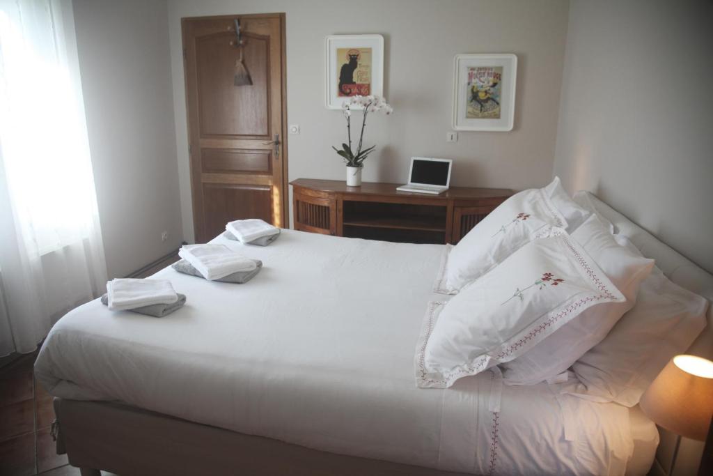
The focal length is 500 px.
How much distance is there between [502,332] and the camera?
1.46 metres

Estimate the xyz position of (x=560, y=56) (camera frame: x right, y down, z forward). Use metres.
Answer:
(1.52, -1.36, 3.75)

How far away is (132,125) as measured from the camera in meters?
3.89

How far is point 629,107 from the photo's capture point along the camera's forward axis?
7.39 ft

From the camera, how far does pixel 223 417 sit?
1.57 meters

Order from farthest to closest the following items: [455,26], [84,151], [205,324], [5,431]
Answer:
[455,26], [84,151], [5,431], [205,324]

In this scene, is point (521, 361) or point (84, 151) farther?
point (84, 151)

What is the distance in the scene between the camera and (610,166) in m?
2.48

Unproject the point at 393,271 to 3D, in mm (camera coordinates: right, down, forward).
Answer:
(177, 159, 2391)

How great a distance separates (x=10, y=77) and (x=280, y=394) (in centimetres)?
239

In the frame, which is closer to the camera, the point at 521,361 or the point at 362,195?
the point at 521,361

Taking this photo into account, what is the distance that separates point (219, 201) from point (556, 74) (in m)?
3.00

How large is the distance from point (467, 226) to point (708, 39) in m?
2.32

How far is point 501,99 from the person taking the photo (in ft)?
12.7

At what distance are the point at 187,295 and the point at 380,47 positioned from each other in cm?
272

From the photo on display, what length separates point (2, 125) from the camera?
103 inches

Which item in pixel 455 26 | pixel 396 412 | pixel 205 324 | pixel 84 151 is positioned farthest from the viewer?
pixel 455 26

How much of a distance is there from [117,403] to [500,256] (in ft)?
5.05

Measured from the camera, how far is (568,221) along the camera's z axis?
2.13 metres

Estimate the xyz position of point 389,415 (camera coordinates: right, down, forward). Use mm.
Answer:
(95, 510, 1444)

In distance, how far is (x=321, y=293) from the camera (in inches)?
83.6

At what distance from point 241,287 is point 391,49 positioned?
8.53 feet

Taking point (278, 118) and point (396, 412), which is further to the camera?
point (278, 118)
